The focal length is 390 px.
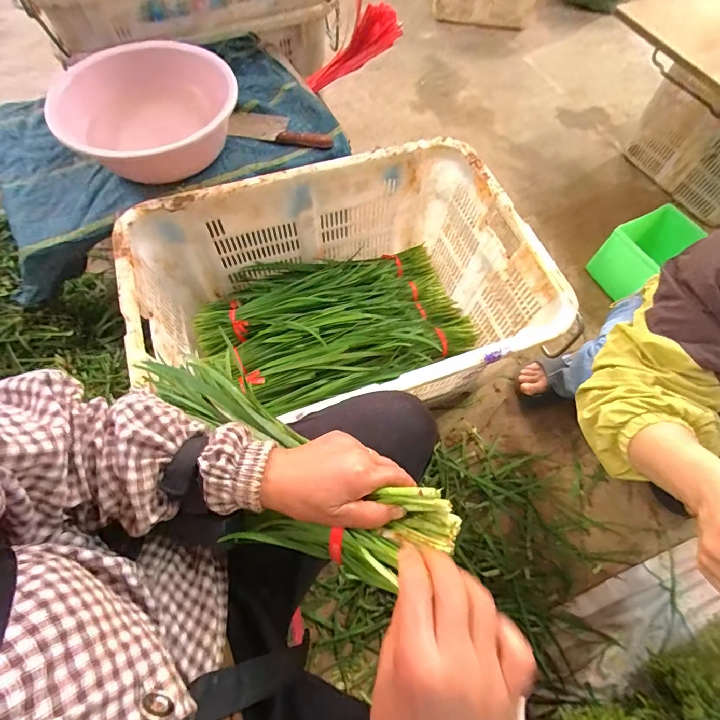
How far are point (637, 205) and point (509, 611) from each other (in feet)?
3.915

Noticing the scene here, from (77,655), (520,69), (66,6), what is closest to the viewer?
(77,655)

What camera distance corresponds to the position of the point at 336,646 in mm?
710

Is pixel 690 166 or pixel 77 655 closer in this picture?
pixel 77 655

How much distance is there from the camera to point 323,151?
83.4cm

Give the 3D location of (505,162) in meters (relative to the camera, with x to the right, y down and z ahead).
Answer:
(0.475, -0.646, 1.271)

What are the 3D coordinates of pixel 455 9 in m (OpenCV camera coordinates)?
(0.395, -1.448, 1.607)

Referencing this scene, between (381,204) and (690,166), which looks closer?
(381,204)

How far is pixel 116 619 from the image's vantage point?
0.247m

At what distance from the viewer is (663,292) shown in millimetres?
515

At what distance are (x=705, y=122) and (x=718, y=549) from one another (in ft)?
4.160

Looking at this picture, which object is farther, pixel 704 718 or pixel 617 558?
pixel 617 558

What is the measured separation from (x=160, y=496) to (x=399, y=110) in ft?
4.889

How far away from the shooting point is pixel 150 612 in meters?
0.305

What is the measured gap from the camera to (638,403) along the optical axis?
1.467 feet

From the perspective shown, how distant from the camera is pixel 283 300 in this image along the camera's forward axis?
2.669 feet

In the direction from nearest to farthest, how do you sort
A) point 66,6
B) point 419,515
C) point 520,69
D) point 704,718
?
point 419,515 < point 704,718 < point 66,6 < point 520,69

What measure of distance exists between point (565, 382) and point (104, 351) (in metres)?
0.998

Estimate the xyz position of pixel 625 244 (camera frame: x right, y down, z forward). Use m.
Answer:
(0.683, -0.298, 1.001)

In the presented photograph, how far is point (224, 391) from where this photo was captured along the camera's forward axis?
45.4 cm

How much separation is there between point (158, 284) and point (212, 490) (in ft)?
1.851

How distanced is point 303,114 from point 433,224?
15.21 inches

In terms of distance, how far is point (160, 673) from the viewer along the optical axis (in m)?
0.243
